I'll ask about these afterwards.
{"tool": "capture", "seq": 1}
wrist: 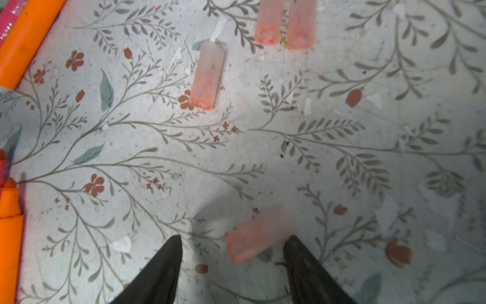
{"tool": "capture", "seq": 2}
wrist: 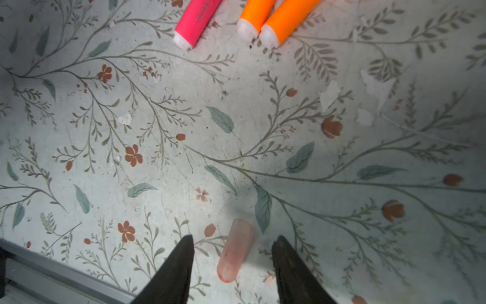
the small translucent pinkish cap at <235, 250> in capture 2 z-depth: 12.2cm.
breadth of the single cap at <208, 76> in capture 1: 1.6cm.
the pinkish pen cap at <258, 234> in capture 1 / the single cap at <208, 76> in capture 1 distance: 9.4cm.
